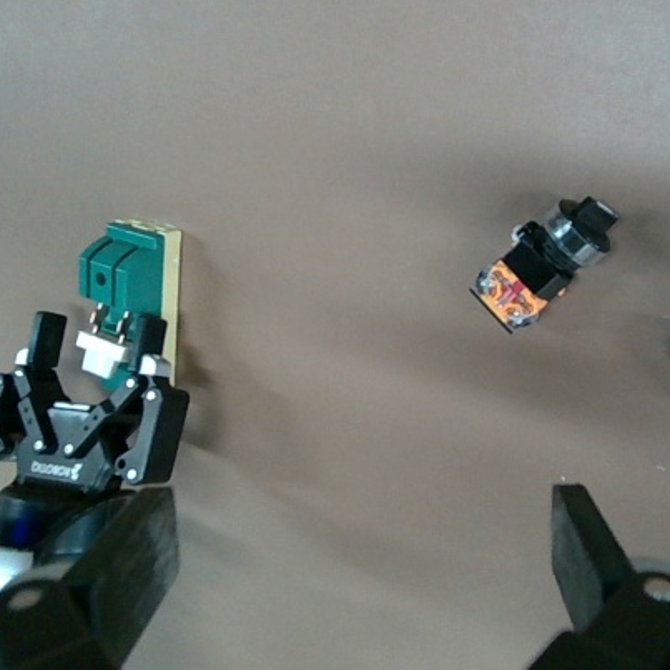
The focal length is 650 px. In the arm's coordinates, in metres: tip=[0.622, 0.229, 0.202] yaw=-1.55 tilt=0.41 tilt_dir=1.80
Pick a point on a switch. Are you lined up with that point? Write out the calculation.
Switch: pixel (125, 273)
Spot straight below the gripper: (523, 321)
Error right in the picture ≈ -0.243 m
Error up in the picture ≈ 0.013 m
Picture right, in the arm's axes = (cos(yaw), sin(yaw)) = (cos(-1.55), sin(-1.55)) = (0.021, -1.000)
Picture up, in the arm's axes = (-sin(yaw), cos(yaw)) = (1.000, 0.021)
Move = error right × picture right + error up × picture up = -0.243 × (0.021, -1.000) + 0.013 × (1.000, 0.021) = (0.008, 0.243) m
Target = tip + move = (0.622, 0.229) + (0.008, 0.243) = (0.630, 0.472) m
Distance to move = √(0.008² + 0.243²) = 0.243 m
Lined up (within 0.02 m)? 0.243 ≥ 0.02, so no
